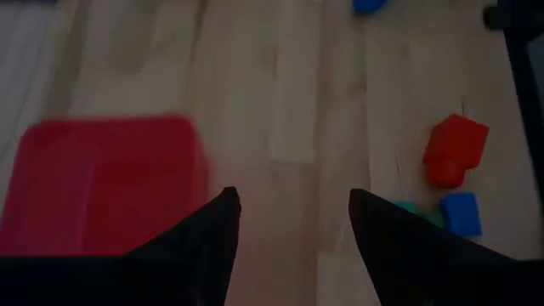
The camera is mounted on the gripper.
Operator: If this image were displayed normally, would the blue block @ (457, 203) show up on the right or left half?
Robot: Right.
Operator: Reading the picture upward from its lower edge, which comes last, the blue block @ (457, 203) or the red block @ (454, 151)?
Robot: The red block.
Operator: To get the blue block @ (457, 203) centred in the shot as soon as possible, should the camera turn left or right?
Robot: Right.
